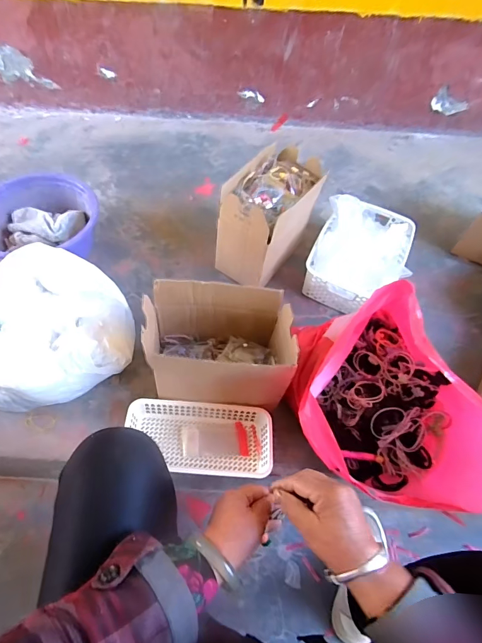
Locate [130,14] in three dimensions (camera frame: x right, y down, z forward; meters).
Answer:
(-0.329, -0.881, 1.117)

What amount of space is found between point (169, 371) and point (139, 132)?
1.046 metres

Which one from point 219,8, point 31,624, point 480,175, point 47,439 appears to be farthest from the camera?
point 480,175

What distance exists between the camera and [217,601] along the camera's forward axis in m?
0.693

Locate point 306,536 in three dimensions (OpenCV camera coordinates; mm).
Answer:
(63, 213, 360)

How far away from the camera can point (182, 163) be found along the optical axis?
48.07 inches

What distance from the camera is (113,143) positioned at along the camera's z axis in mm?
1257

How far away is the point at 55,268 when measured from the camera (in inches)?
28.50

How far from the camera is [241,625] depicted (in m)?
0.680

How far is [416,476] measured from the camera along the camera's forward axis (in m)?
0.613

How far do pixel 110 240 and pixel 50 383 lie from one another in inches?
18.79

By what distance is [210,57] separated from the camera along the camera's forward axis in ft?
4.037

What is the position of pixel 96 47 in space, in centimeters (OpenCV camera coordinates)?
(-45.4, -84.4, 117.7)

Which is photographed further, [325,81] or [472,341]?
[325,81]

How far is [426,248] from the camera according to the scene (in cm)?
110.7

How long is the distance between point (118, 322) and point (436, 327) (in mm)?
789

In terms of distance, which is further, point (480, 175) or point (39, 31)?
point (480, 175)

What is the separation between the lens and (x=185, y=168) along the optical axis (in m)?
1.210

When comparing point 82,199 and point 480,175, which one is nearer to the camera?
point 82,199

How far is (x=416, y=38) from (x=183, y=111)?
0.747 meters

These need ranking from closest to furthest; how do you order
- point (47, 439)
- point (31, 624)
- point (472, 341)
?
1. point (31, 624)
2. point (47, 439)
3. point (472, 341)

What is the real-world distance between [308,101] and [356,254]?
722mm

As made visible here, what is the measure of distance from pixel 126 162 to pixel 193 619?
1.221m
